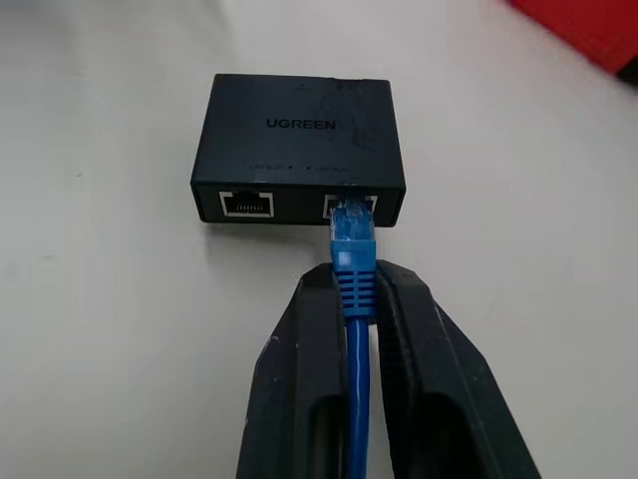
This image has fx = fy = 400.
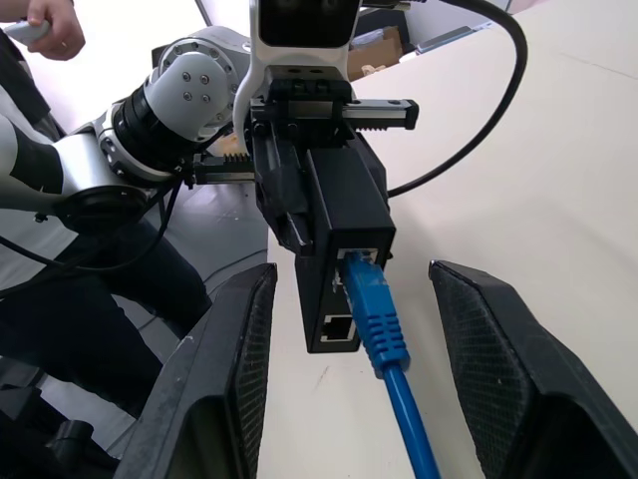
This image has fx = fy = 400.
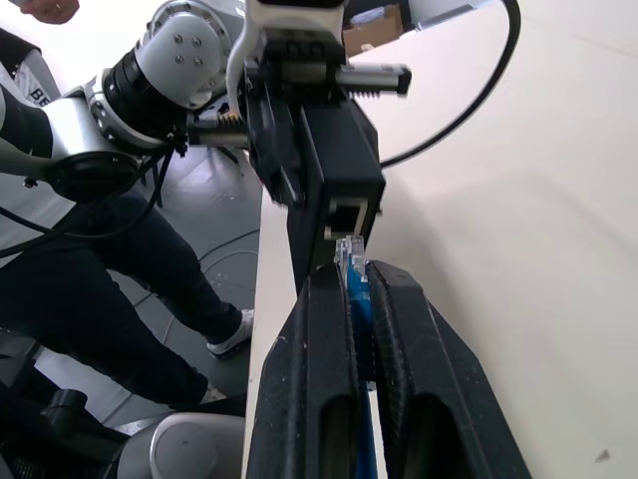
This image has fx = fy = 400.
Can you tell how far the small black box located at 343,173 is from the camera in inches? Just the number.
4.2

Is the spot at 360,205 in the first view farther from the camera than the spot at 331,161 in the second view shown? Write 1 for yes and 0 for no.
0

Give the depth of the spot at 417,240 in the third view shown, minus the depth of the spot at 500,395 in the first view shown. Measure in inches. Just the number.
8.5

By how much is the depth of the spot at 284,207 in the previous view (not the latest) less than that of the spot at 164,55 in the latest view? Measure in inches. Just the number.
4.1

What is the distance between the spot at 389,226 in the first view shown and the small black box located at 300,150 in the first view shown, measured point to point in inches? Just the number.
1.3

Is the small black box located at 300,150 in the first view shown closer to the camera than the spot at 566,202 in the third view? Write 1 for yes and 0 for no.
1

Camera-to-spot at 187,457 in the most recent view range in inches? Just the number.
14.7

